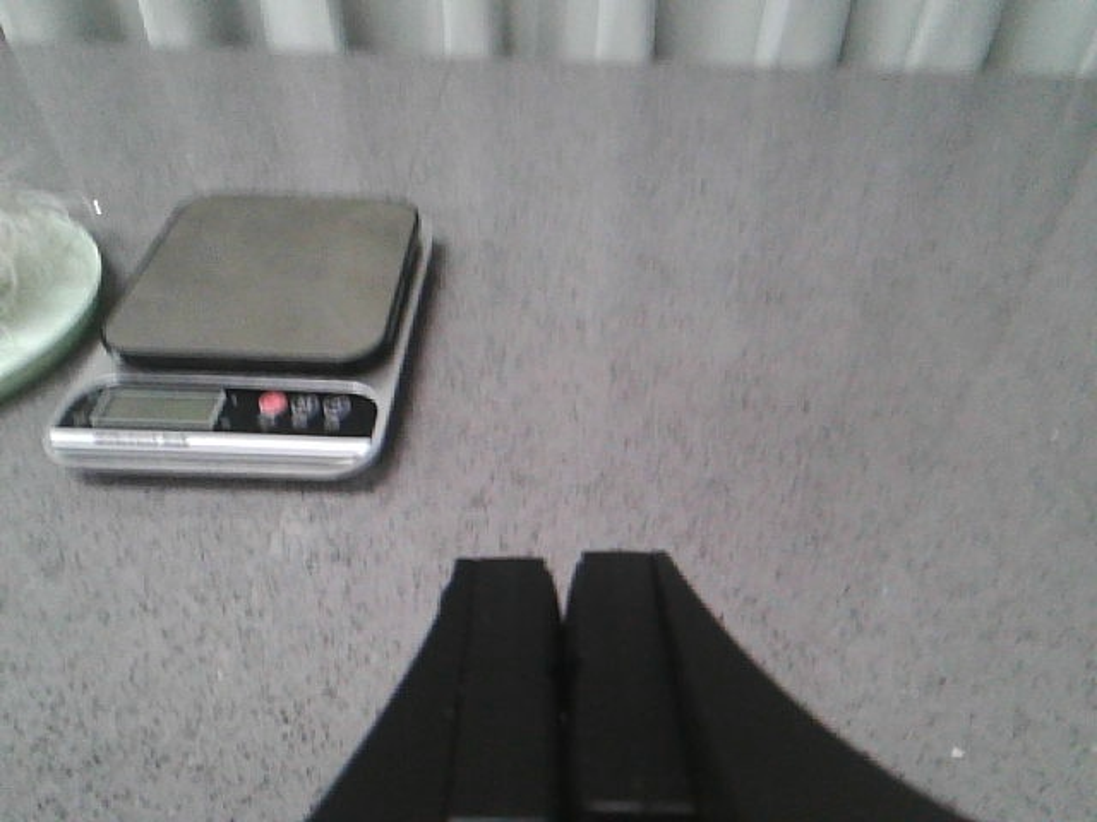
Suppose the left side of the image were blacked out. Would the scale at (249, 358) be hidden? yes
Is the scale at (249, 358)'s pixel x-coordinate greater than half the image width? no
